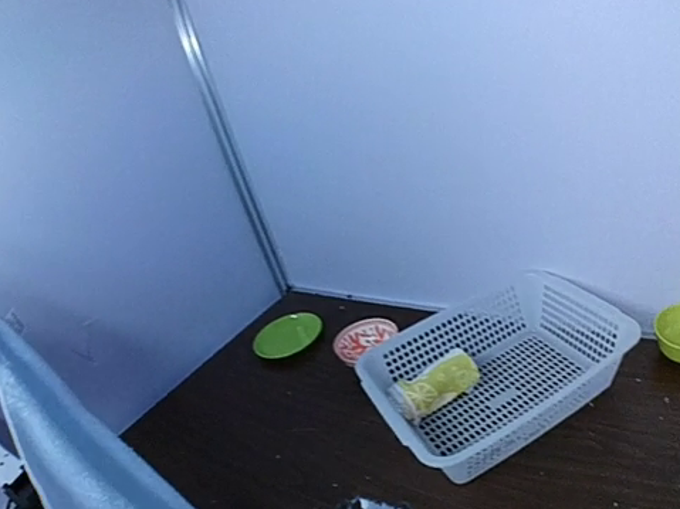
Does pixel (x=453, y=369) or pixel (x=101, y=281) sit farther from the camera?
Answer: Pixel (x=101, y=281)
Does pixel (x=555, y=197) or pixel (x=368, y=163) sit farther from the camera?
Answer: Pixel (x=368, y=163)
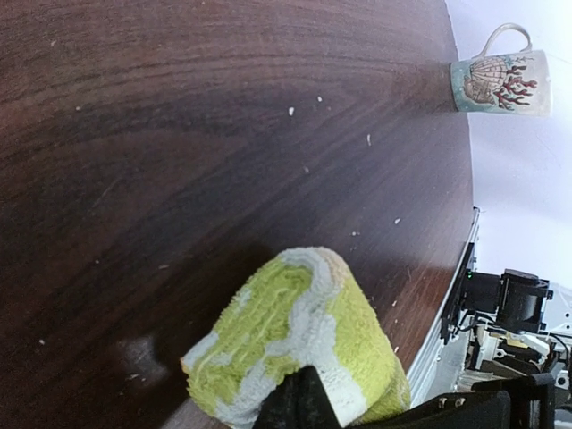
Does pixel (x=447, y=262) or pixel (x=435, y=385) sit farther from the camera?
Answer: Pixel (x=435, y=385)
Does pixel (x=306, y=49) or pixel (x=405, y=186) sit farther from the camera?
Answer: Pixel (x=405, y=186)
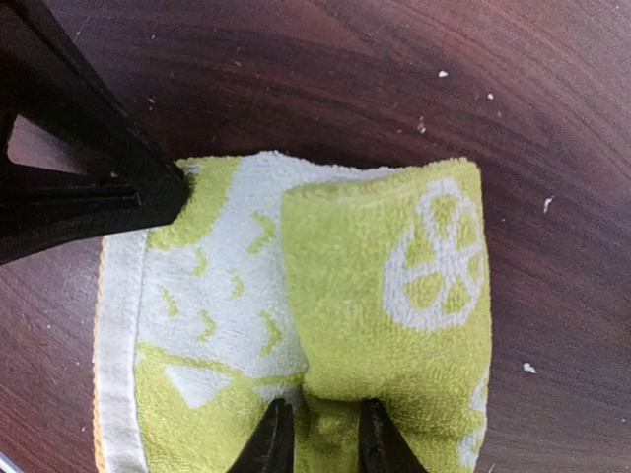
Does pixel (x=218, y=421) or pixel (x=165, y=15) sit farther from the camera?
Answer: Pixel (x=165, y=15)
